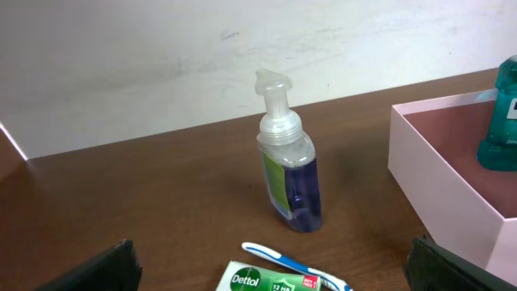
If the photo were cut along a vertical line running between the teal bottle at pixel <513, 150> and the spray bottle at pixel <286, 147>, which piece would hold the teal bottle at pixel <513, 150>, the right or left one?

Right.

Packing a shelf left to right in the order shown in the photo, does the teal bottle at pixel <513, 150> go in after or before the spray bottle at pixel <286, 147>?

After.

